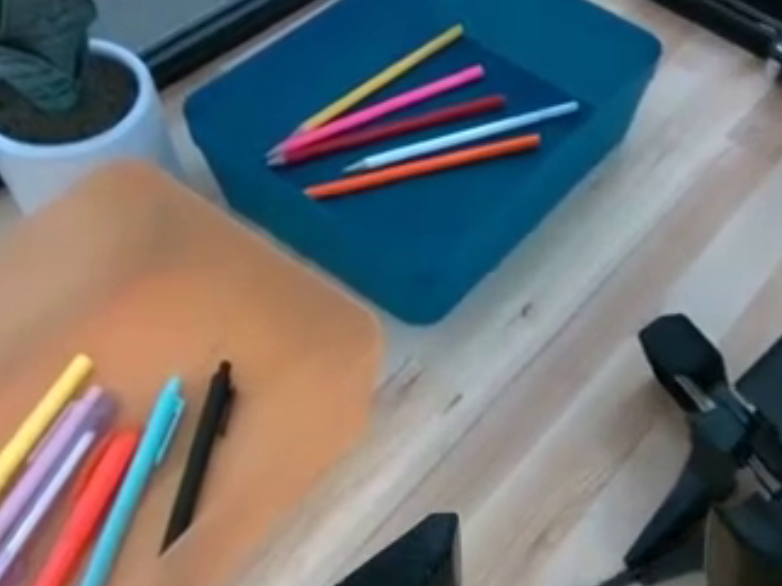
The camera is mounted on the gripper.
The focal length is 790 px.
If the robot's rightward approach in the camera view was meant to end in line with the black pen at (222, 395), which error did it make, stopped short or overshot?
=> Overshot
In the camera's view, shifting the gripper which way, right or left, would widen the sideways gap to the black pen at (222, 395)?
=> Right
